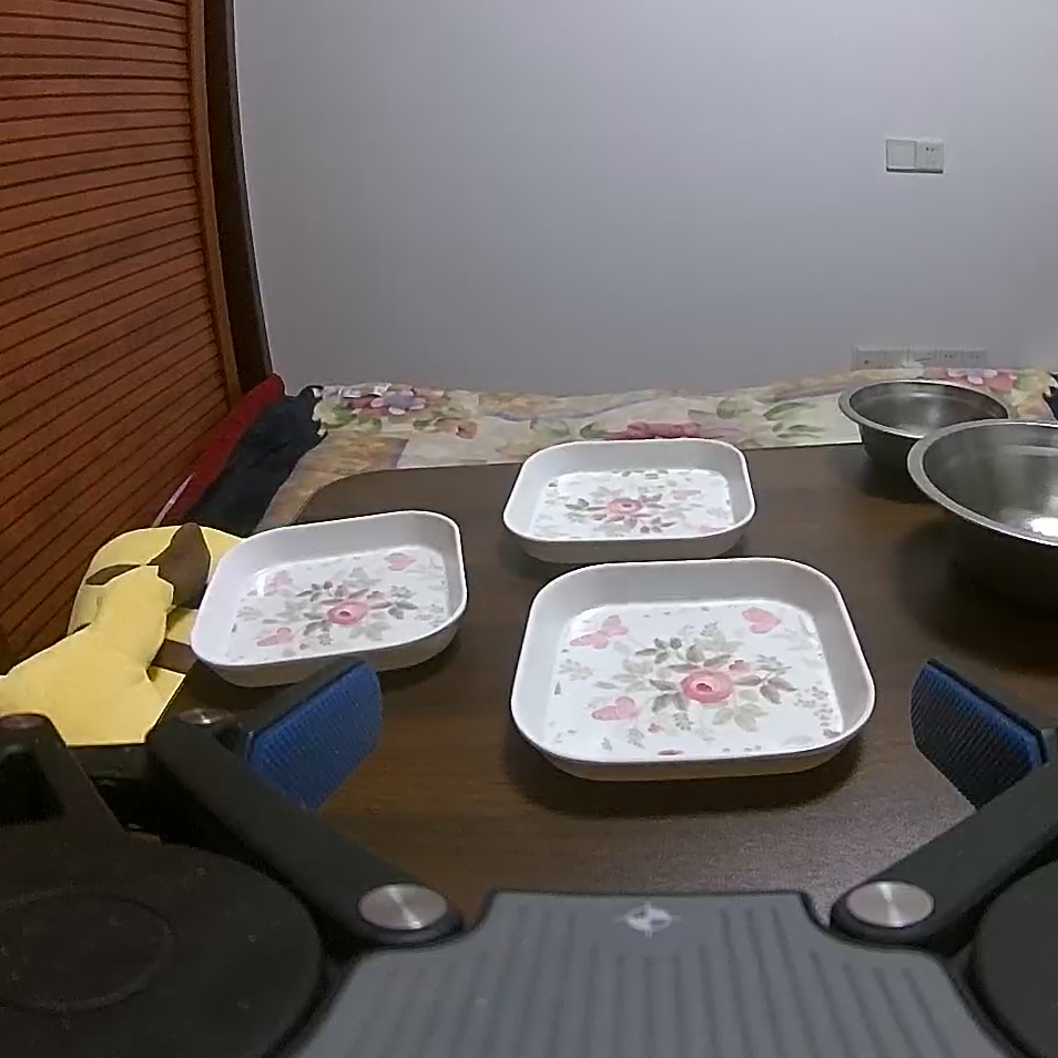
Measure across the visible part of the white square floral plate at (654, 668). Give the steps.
Actual size ≈ 15.4 cm
Edges: (515, 677), (864, 661)
Size in pixels = √((864 - 515)² + (677 - 661)²) = 349 px
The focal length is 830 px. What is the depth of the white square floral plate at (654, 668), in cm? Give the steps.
Depth = focal length × actual size / size in pixels = 830 × 15.4 / 349 = 36.6 cm
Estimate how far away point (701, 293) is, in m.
2.268
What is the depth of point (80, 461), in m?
0.846
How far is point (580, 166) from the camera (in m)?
2.124
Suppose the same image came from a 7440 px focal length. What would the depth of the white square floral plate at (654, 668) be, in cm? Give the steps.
Depth = focal length × actual size / size in pixels = 7440 × 15.4 / 349 = 328.3 cm
